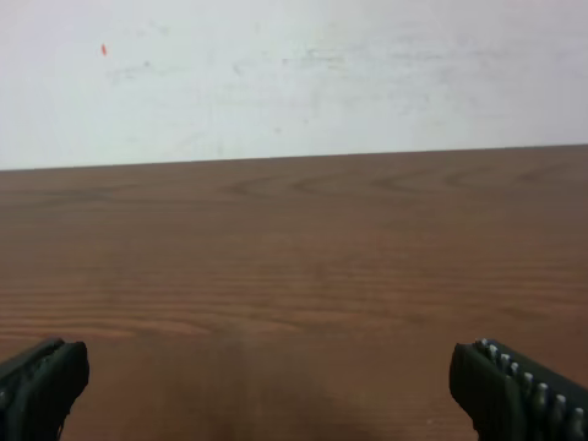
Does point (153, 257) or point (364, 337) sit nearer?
point (364, 337)

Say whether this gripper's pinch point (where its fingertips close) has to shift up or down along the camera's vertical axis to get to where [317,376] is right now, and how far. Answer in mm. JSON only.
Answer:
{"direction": "down", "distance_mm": 77}

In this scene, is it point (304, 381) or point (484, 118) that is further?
point (484, 118)

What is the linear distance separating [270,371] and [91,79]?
46.8 centimetres

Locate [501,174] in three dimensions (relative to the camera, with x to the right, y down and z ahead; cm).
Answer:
(28.3, -6.3, 55.8)

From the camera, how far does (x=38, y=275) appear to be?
37.9 cm

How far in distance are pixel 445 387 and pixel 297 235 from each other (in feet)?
0.690

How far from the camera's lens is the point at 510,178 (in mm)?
547

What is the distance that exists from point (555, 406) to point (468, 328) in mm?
274

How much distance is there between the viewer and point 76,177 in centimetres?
56.5

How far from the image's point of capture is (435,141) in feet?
2.039

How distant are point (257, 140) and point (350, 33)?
0.633 ft

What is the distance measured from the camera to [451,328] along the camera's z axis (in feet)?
1.056

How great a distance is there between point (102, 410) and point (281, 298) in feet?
0.530

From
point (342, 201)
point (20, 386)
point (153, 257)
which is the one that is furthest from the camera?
point (342, 201)

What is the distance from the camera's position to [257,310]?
33.9 cm

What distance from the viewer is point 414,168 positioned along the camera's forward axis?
1.890 ft

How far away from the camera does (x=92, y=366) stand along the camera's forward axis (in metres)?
0.288

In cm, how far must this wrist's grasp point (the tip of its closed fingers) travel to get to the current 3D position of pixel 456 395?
4.7

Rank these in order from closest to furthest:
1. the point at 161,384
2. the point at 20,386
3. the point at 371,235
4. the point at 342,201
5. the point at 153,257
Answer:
the point at 20,386 < the point at 161,384 < the point at 153,257 < the point at 371,235 < the point at 342,201

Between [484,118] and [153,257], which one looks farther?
[484,118]

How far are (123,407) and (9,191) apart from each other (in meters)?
0.423

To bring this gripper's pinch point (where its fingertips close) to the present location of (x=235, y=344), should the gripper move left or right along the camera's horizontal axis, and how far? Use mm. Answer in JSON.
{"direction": "left", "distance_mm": 40}

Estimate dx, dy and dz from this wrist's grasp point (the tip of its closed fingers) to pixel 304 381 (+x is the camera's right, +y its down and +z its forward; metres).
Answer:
(0.013, 0.080, 0.186)

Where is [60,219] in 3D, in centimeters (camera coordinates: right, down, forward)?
(-28.4, -0.1, 46.6)

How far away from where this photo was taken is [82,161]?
589 mm

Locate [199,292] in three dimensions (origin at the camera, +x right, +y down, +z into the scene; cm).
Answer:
(-8.7, 6.5, 35.9)
